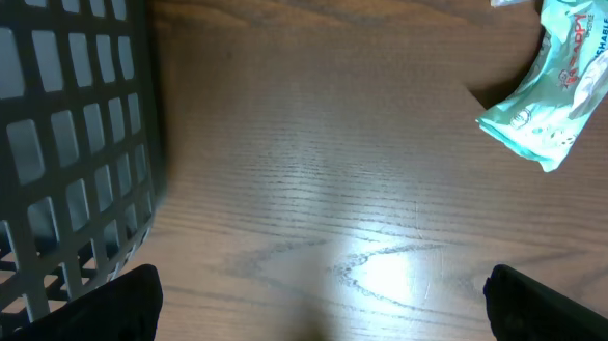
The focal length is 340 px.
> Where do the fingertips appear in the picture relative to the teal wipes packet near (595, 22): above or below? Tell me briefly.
In the picture, the fingertips are below the teal wipes packet near (595, 22).
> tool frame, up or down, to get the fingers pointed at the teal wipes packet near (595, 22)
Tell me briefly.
You'd move up.
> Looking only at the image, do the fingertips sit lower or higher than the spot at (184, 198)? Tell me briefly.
In the image, the fingertips appear lower than the spot at (184, 198).
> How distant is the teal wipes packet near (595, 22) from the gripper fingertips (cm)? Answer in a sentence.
The distance separating the teal wipes packet near (595, 22) from the fingertips is 22.6 centimeters.
